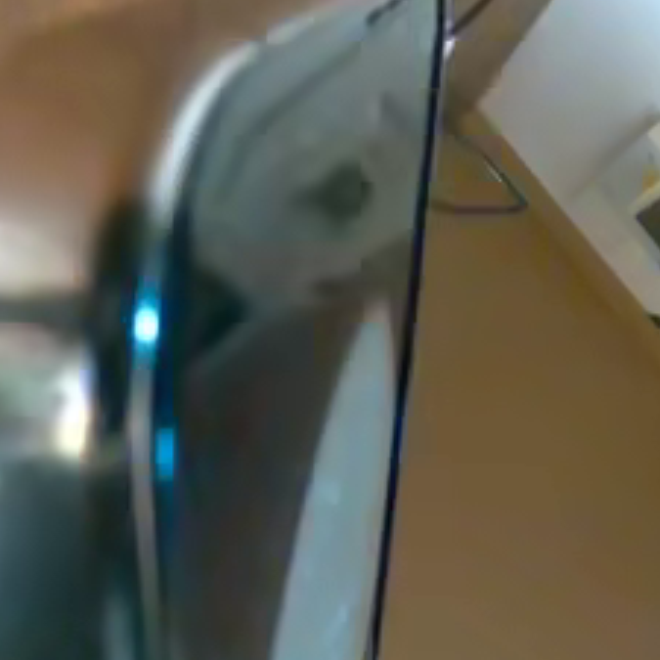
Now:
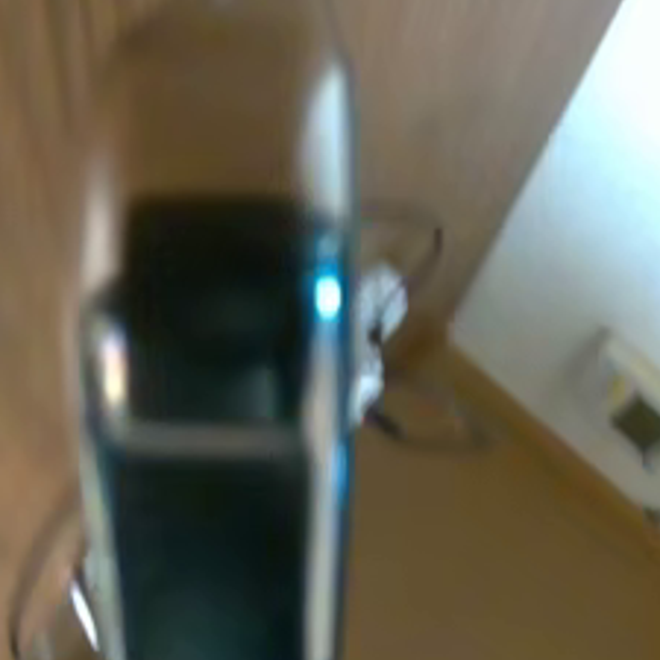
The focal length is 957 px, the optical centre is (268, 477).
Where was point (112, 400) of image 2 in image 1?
moved
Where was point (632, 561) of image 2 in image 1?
[628, 368]
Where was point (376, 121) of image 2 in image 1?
out of view
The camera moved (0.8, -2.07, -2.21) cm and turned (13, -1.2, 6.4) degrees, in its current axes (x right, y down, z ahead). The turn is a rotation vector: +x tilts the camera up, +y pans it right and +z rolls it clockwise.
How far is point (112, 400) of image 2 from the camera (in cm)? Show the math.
Match in image 1: it moved, so can't triangulate
Depth: about 5.1 cm
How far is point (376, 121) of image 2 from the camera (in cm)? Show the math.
Match in image 1: out of view, so can't triangulate
Depth: about 46.0 cm
